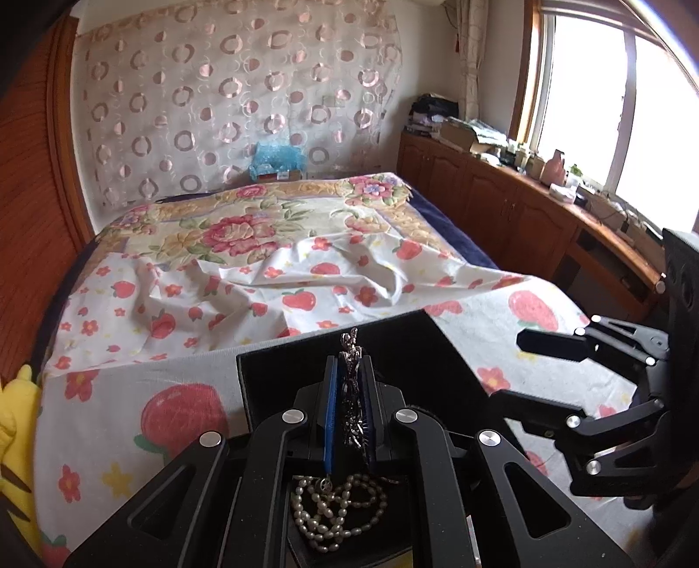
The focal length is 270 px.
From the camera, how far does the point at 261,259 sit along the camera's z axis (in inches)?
29.65

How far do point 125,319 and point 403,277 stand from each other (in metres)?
0.733

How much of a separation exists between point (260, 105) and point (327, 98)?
46.5cm

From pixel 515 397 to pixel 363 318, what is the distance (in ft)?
1.589

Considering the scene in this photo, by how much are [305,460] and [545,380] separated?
253 mm

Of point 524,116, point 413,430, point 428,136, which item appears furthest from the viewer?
point 428,136

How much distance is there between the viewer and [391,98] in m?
1.603

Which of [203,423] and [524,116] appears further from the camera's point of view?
[524,116]

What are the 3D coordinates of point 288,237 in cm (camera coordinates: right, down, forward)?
(-19.8, -19.6, 85.6)

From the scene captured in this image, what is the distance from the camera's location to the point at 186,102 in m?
1.128

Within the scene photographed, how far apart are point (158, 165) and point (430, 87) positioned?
6.988 feet

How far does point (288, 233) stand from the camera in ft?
2.885

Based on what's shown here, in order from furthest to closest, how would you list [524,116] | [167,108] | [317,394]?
1. [524,116]
2. [167,108]
3. [317,394]

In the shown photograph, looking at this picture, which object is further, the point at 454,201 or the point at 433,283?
the point at 454,201

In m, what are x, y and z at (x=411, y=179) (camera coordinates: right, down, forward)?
(0.485, -0.920, 1.927)

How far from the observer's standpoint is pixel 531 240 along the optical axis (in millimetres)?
1117

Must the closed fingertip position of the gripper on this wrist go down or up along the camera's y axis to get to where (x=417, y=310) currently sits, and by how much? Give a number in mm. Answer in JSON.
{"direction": "up", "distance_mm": 26}

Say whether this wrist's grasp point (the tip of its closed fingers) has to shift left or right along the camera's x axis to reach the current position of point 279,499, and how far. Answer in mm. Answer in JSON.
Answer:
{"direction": "left", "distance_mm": 16}

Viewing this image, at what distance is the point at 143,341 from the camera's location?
0.475 metres

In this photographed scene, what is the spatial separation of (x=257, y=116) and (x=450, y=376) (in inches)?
75.35

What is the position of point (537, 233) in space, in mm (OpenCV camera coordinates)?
(932, -318, 1067)

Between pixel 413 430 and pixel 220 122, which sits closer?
pixel 413 430

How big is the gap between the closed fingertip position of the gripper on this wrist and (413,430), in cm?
6.2

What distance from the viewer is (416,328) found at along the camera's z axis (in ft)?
0.594

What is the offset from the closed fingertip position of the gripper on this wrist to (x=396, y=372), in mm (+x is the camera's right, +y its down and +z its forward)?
(35, 21, 63)

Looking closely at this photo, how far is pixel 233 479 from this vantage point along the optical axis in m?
0.061

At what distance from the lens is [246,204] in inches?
40.25
